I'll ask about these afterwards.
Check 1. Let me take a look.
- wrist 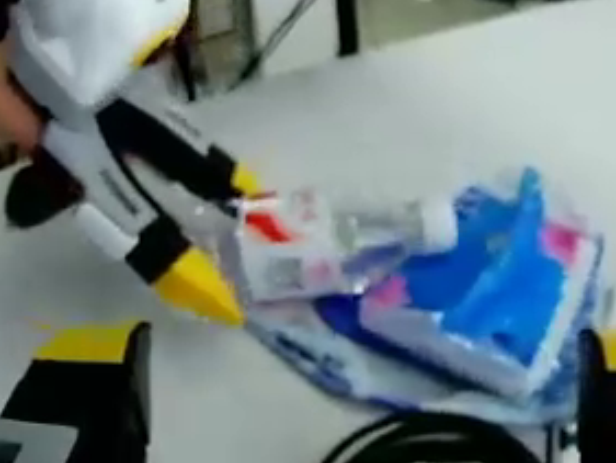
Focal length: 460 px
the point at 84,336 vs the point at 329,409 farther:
point at 329,409
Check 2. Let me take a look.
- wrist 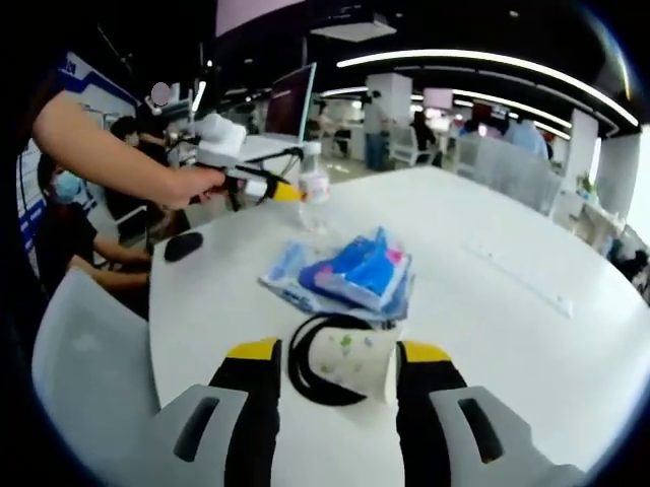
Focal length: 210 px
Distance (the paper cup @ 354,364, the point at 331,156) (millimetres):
4765
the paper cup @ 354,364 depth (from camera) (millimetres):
149
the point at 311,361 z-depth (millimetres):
177
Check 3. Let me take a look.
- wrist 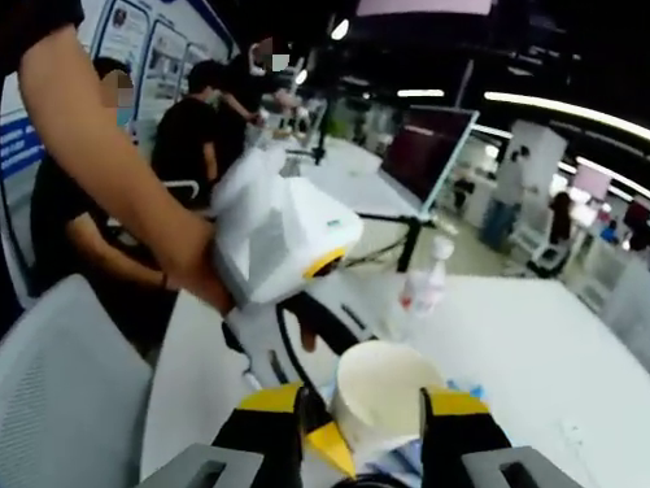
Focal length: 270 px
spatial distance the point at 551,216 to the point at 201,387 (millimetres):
2996
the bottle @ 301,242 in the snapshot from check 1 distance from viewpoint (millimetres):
238
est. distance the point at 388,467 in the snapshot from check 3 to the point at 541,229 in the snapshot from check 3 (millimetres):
2889
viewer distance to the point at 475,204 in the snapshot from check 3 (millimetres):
3703
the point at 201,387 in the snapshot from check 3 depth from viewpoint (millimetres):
275
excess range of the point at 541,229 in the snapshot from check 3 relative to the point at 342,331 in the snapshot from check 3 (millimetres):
1951
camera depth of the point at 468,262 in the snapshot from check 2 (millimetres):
349
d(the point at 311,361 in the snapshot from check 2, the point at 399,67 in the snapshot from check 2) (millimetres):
6282
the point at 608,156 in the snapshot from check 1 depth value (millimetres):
339
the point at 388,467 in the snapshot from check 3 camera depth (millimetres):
212
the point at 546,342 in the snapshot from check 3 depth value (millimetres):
432
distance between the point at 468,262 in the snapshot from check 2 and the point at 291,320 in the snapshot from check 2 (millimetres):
327
